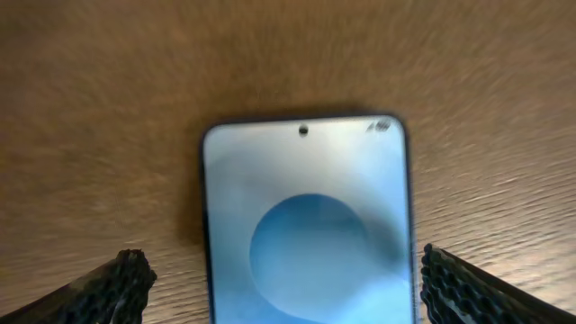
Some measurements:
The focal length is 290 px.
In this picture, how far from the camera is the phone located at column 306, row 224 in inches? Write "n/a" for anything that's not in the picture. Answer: around 4.0 in
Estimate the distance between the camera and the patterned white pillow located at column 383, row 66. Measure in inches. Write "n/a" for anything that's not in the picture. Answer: n/a
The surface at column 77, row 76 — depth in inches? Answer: around 4.3 in
